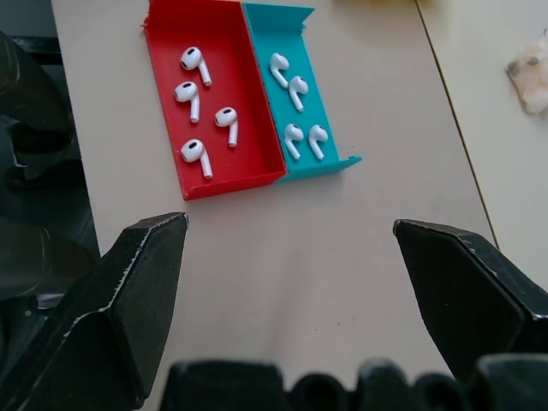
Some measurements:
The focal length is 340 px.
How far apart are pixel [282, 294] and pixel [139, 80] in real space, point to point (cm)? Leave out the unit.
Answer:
19.1
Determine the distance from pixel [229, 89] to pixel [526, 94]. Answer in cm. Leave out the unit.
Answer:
39.8
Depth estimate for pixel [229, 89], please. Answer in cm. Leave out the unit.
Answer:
27.4
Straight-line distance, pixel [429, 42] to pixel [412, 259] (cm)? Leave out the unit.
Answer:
40.2
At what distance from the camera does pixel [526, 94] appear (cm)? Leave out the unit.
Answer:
43.3
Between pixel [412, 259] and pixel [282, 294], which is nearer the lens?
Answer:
pixel [412, 259]
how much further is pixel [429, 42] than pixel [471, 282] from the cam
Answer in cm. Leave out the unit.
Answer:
33.4
